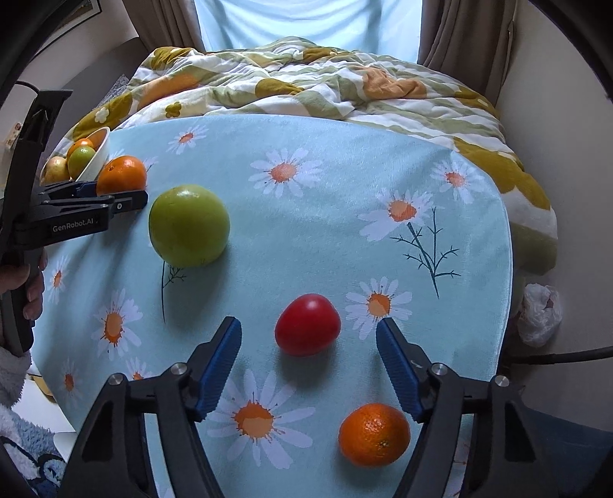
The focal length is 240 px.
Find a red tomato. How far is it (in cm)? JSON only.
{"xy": [307, 327], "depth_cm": 11.0}
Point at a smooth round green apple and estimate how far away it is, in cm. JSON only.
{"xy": [188, 218], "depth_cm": 11.7}
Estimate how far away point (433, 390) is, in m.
0.065
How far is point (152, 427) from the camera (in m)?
0.106
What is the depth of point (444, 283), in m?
0.136
